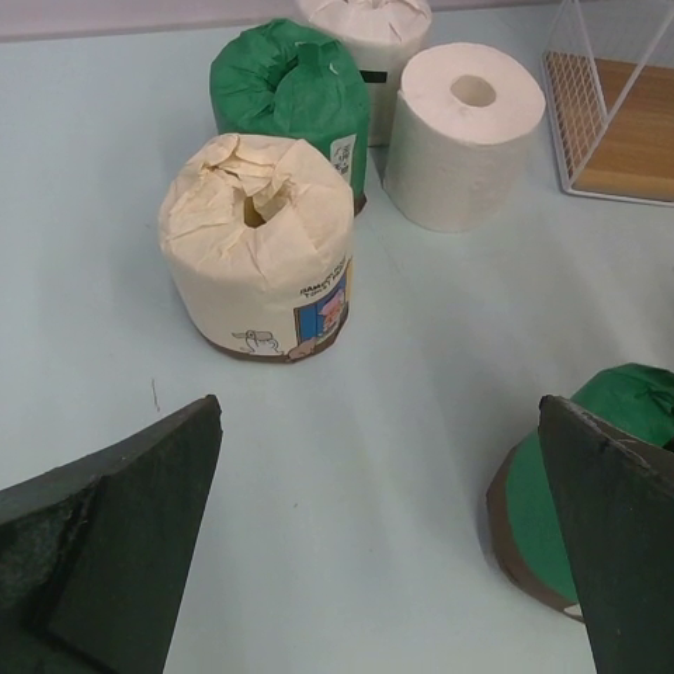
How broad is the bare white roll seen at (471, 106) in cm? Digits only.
10.1
